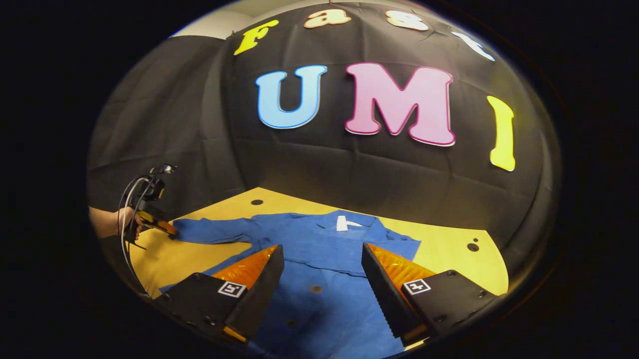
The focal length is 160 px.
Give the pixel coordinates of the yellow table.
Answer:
(450,250)

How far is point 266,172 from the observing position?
2.446 feet

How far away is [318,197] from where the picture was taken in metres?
0.669

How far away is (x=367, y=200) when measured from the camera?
0.574 metres

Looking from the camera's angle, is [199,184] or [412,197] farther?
[199,184]

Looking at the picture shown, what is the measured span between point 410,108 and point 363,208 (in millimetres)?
437

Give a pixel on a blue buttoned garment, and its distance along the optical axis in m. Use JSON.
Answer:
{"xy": [324, 239], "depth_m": 0.424}

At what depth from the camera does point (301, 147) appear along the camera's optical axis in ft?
1.990

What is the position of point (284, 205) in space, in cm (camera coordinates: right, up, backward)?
(-14.8, -10.3, -64.1)

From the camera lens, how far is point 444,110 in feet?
1.095

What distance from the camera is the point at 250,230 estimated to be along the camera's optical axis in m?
0.426

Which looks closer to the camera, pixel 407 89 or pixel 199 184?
pixel 407 89

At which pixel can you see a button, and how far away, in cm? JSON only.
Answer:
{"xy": [316, 289], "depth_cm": 24.3}

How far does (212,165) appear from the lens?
76.4cm

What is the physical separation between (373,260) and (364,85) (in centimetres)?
54.5

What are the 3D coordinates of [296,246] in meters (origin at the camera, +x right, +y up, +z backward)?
(-0.063, -0.184, -0.380)

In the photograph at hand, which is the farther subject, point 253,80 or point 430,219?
point 253,80

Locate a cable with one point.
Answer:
(125, 209)

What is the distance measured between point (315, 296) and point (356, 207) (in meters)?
0.431

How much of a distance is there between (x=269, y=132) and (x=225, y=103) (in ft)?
1.353

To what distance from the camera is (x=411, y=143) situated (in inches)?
16.77
